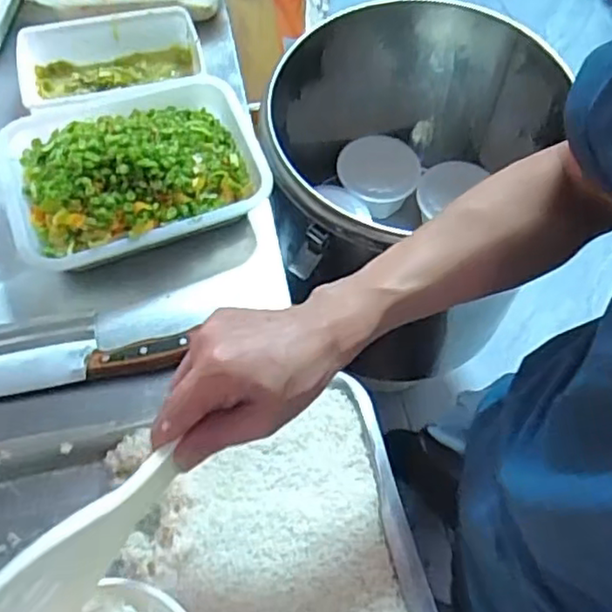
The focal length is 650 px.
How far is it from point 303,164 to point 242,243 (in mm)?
409

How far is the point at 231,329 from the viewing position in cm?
40.7

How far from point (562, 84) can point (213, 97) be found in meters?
0.504

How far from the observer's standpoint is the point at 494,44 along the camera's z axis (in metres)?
0.910

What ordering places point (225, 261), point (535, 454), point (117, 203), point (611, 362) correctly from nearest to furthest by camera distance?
point (611, 362)
point (535, 454)
point (117, 203)
point (225, 261)

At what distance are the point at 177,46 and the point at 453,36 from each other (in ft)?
1.383

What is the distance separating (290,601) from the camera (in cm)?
56.5

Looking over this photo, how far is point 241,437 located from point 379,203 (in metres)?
0.767

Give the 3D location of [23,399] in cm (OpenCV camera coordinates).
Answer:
(-28.5, 9.0, 67.3)

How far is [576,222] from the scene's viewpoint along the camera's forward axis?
0.456 metres

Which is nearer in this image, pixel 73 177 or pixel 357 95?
pixel 73 177

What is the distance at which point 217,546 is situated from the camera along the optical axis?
57.1 cm

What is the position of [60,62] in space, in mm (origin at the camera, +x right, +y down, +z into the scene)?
(-338, -337, 855)

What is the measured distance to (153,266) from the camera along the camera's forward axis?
775 mm

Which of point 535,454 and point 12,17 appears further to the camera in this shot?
point 12,17

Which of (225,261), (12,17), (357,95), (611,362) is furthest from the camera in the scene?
(357,95)

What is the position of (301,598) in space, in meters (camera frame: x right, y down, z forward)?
(-0.004, 0.235, 0.567)

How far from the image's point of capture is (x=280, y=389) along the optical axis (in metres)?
0.406

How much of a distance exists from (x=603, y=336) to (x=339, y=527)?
0.311 meters

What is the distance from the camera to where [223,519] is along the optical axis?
582mm

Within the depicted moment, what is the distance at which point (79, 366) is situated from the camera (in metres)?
0.674

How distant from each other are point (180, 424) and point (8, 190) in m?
0.449
